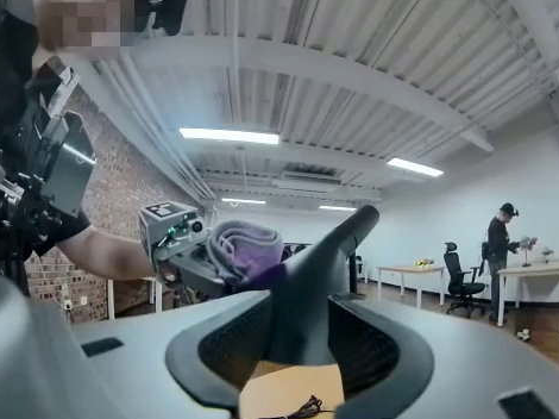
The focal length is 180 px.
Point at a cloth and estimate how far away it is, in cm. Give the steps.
Pixel: (244, 249)
Edge pixels: (214, 263), (273, 230)
Size in the image = √((273 - 214)² + (263 - 230)²) = 68 px
True size ≈ 6.7 cm
Depth = focal length × true size / size in the image = 180 × 6.7 / 68 = 17.7 cm
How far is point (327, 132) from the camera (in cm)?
271.8
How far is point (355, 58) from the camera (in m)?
1.505
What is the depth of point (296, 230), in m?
5.010
